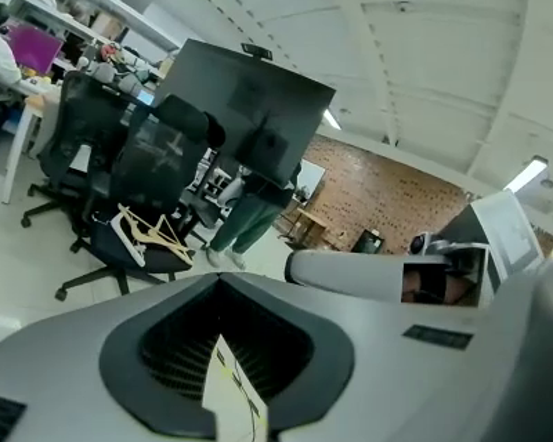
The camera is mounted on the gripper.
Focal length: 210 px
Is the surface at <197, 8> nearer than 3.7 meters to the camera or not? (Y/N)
Y.
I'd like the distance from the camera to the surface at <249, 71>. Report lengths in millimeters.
Approximately 1161 millimeters.
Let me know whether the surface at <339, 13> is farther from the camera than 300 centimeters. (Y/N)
N.
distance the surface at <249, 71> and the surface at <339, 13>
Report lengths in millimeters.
Approximately 1533 millimeters.
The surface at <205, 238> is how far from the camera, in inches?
Approximately 92.4 inches.
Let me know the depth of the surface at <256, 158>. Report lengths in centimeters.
Approximately 127.1 centimeters.
